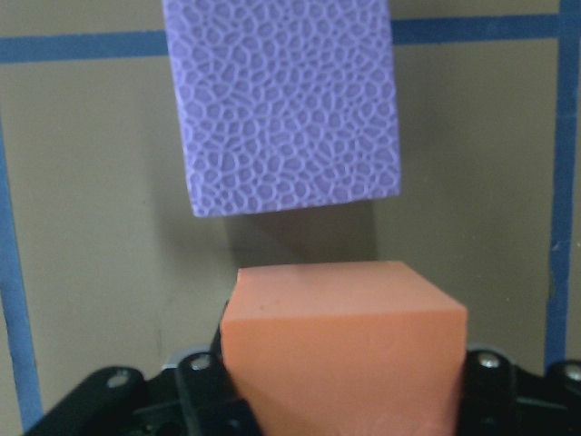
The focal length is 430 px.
distant one of the spot at pixel (258, 419), the spot at pixel (498, 343): the spot at pixel (498, 343)
the spot at pixel (508, 158) → the spot at pixel (44, 258) length: 203 millimetres
orange block pixel: (346, 344)
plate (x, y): not found
